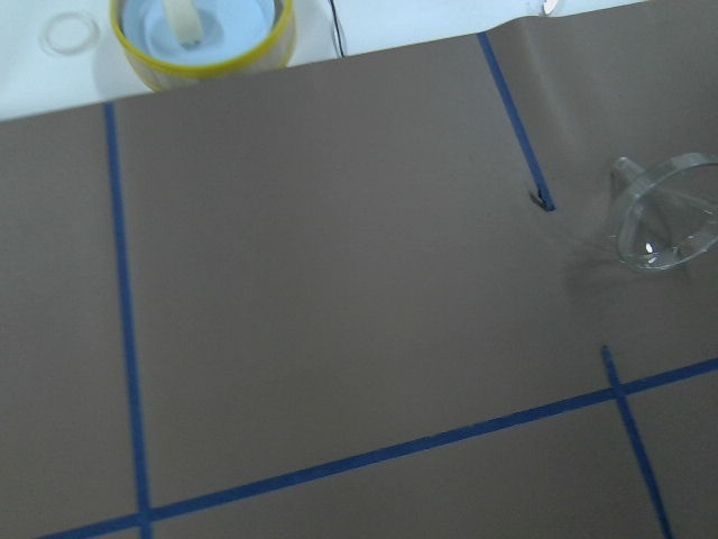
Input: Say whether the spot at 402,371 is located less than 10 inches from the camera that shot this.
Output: no
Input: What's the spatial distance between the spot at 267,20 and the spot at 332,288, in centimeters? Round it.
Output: 34
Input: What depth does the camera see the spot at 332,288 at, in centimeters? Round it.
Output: 48
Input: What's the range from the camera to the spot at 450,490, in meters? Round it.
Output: 0.43
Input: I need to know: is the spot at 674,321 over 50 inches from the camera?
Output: no
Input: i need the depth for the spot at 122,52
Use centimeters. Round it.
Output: 63
